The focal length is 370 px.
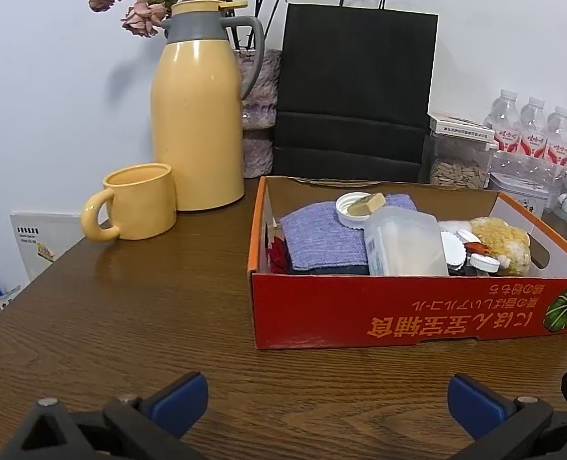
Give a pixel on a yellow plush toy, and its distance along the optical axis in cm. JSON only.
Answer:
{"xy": [502, 238], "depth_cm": 32.6}

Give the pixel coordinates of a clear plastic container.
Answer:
[404, 243]

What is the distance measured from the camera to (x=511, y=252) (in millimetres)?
315

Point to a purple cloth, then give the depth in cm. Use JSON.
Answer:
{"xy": [324, 236], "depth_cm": 32.1}

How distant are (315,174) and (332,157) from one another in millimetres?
42

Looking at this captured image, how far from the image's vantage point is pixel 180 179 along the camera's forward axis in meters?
0.508

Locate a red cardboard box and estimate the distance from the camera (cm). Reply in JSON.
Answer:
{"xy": [408, 322], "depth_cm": 26.1}

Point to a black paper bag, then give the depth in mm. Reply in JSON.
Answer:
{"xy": [353, 89], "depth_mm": 572}

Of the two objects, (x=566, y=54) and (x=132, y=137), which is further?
(x=132, y=137)

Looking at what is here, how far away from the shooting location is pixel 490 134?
0.495m

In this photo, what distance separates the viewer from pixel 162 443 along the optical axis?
0.069m

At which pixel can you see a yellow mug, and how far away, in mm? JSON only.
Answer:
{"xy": [138, 201], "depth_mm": 434}

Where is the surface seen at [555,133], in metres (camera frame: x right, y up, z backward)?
(0.516, 0.215, -0.561)

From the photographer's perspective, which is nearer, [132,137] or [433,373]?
[433,373]

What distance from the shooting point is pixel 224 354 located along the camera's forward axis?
0.886 feet

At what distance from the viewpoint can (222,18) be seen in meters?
0.457

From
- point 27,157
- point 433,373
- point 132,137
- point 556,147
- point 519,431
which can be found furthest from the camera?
point 27,157

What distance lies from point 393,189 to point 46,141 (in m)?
0.948

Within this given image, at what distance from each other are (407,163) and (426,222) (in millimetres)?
319

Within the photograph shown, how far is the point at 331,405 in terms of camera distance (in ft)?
0.736

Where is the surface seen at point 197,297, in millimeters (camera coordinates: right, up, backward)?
(-83, -62, -340)

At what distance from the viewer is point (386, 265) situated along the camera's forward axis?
0.274 meters

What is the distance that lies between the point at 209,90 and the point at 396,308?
379 millimetres
